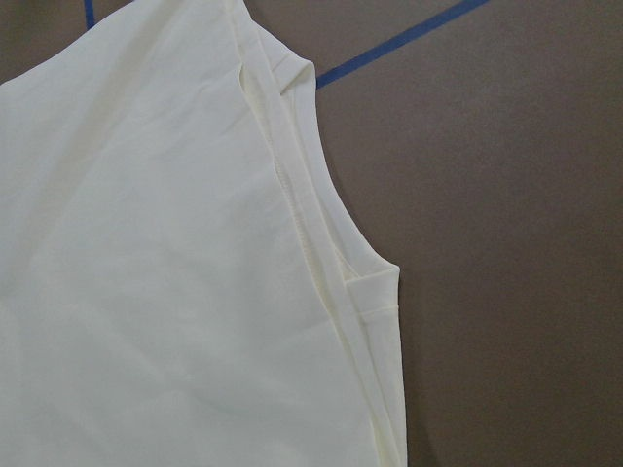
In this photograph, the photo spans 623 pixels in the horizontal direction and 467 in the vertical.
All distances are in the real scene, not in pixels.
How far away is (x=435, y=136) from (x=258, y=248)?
0.445 feet

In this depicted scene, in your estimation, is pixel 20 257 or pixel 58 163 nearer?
pixel 20 257

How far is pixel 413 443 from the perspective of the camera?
0.778 feet

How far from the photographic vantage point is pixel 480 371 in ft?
0.774

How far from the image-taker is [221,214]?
12.64 inches

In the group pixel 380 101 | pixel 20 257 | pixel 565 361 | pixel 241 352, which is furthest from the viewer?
pixel 20 257

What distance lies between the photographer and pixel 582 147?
251 mm

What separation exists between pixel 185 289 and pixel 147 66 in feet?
0.713

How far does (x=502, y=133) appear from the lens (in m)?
0.270

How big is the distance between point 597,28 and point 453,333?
20.2cm

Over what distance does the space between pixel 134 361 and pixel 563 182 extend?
0.294m

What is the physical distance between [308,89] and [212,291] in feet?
0.530

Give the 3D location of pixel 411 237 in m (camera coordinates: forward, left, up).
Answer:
(0.271, -0.059, -0.004)

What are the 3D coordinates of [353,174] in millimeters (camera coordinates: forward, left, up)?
(298, -27, 38)

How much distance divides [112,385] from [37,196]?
199 millimetres

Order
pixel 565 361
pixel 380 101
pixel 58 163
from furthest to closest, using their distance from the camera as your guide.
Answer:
pixel 58 163 > pixel 380 101 > pixel 565 361

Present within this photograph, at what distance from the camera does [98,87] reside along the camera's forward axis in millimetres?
420

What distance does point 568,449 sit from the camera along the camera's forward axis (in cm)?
21.2

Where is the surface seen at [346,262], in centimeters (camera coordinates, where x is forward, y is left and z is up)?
(27.9, -2.1, -1.9)

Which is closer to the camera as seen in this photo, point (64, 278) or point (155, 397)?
point (155, 397)

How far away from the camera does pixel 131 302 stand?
327 millimetres

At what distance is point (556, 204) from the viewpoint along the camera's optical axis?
247 mm

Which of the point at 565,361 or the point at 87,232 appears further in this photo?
the point at 87,232
